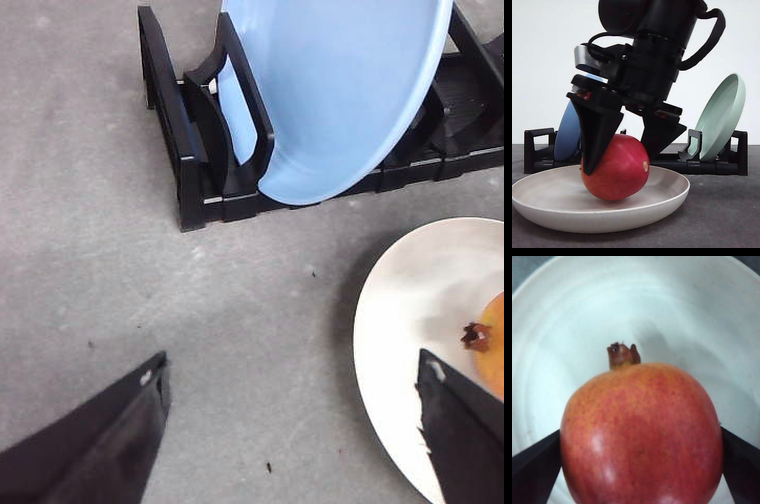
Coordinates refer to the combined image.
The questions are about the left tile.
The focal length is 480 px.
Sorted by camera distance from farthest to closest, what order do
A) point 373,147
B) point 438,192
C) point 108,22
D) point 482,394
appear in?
point 108,22 → point 438,192 → point 373,147 → point 482,394

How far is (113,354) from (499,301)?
0.756ft

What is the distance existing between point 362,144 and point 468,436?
0.19 metres

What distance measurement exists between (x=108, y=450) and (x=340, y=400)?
227 millimetres

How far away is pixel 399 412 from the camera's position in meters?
0.29

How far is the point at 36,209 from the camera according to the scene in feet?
1.07

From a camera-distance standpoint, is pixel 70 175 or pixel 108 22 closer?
pixel 70 175

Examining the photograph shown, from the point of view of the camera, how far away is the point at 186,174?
27.6cm

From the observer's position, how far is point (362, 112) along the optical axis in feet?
0.85

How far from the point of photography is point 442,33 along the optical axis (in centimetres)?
21.2

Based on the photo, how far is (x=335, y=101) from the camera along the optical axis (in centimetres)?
28.9

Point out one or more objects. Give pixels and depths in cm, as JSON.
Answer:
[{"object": "white plate", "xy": [428, 284], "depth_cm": 32.7}]

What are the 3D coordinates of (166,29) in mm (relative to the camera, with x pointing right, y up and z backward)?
(-72, 190, -416)

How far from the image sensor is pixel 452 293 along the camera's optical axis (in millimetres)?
330

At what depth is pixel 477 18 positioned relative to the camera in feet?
1.56

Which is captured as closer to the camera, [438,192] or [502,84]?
[502,84]

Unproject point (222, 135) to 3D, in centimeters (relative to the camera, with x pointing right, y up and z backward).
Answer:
(-2.1, 8.2, -34.0)

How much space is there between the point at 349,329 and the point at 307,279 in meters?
0.04
